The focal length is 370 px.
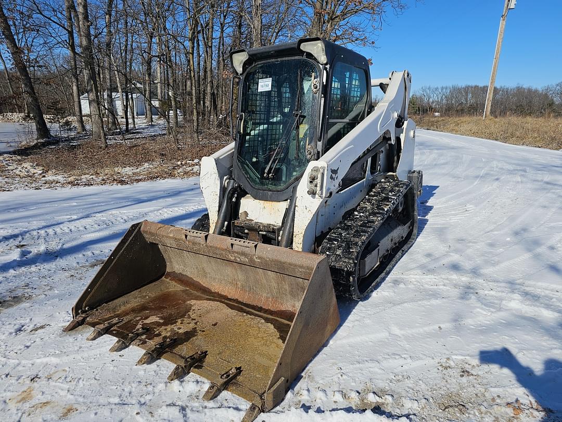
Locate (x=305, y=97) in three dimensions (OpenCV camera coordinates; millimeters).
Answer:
(237, -1089, 3570)

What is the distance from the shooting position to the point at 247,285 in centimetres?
337

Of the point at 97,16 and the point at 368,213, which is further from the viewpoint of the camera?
the point at 97,16

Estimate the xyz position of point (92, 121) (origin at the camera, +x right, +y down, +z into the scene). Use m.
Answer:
(-8.05, -3.82, 15.95)

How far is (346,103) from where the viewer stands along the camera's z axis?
12.8 ft

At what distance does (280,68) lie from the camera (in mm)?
3719

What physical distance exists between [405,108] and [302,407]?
13.9ft

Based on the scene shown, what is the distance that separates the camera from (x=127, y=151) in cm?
1457

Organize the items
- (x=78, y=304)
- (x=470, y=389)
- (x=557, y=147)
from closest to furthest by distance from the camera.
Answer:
(x=470, y=389) < (x=78, y=304) < (x=557, y=147)

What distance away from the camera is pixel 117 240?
5.13m

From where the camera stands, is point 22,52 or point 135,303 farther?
point 22,52

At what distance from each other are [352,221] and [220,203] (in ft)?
4.51

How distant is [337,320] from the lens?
2.93 meters

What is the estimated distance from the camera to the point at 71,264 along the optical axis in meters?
4.42

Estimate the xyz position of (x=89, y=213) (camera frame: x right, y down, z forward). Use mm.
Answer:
(-3215, 39, 6266)

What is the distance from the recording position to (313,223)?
10.9 ft

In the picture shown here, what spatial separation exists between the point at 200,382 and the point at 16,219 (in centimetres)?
505

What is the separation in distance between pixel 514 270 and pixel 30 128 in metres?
21.7

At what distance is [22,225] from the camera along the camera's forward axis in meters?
5.52

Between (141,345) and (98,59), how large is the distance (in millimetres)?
17444

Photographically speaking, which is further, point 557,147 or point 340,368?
point 557,147

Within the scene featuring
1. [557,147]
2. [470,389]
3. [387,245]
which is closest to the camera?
[470,389]

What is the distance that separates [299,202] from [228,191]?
941mm
